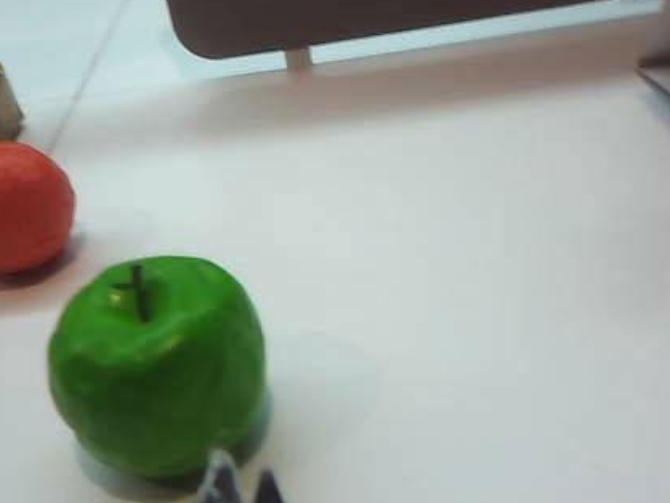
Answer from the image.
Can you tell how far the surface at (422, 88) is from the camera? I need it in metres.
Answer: Estimated at 0.572 metres.
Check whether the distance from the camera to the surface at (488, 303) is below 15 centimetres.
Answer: No.
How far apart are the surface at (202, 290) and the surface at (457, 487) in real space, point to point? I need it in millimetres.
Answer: ~115 millimetres
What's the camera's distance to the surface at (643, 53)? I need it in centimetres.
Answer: I'd estimate 53.2 centimetres.
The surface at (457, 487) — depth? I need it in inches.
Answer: Approximately 10.5 inches.
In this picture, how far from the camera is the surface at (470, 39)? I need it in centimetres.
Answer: Close to 65.1 centimetres.
